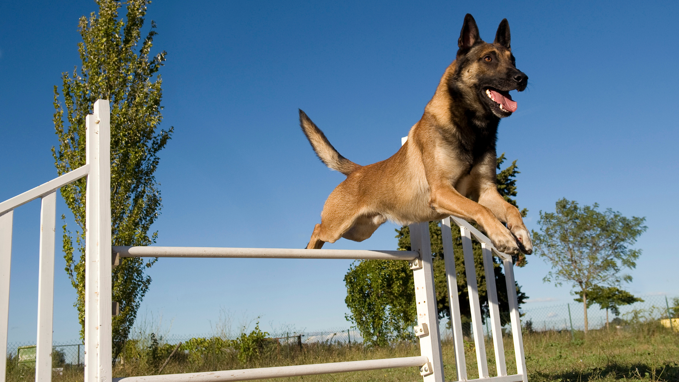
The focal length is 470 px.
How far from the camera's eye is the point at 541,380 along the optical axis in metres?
4.98

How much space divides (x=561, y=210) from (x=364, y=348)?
22267mm

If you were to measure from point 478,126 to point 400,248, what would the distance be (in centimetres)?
1667

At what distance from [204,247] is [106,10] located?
44.4 feet

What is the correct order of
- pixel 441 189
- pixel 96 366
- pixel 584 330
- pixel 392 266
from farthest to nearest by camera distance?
1. pixel 584 330
2. pixel 392 266
3. pixel 441 189
4. pixel 96 366

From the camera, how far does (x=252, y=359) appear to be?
35.8 feet

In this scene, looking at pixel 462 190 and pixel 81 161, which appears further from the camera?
pixel 81 161

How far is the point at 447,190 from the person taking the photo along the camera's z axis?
3477 millimetres

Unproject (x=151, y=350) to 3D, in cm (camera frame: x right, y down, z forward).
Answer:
(-435, 370, 1100)

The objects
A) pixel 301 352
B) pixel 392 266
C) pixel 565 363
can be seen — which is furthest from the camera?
pixel 392 266

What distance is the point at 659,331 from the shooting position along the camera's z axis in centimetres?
1454

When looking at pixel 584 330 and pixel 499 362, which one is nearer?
pixel 499 362

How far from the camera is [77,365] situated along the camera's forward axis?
11352 millimetres

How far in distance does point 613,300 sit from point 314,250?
28.7 metres

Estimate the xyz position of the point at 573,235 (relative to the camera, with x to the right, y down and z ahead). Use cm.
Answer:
(1434, 269, 2906)

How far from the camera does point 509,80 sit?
3508 mm

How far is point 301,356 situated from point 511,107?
8644 mm

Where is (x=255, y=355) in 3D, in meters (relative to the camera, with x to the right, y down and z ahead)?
(-1.94, 3.81, 10.98)

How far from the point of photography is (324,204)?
4902 mm

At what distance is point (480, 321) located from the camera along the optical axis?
3.87m

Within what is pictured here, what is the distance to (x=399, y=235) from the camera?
68.5 feet

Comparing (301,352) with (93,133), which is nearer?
(93,133)

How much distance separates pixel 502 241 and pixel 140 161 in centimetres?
1216
